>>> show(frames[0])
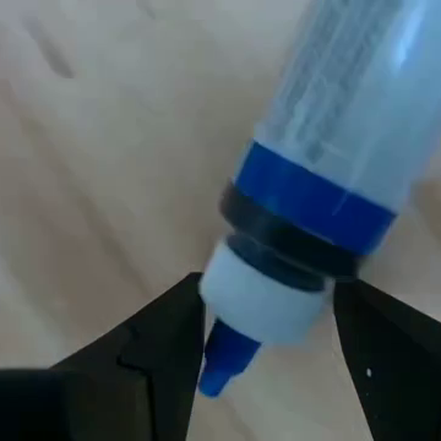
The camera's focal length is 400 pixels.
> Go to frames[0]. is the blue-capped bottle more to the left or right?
right
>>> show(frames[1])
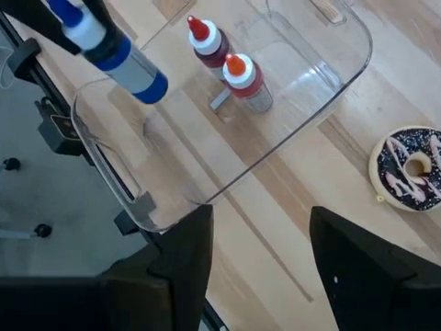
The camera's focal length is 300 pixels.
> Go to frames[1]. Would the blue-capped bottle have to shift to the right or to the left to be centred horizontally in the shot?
right
